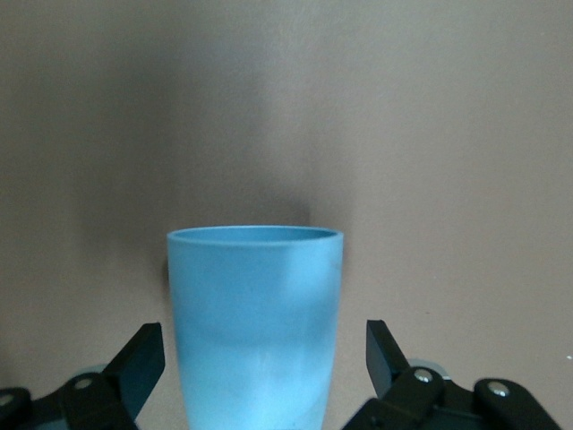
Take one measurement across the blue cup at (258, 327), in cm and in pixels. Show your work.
Actual size ≈ 7.8 cm
Edges: (175, 327), (336, 327)
Size in the image = 336 - 175 = 161 px
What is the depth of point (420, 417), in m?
0.090
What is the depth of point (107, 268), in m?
0.193
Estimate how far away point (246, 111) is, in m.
0.211
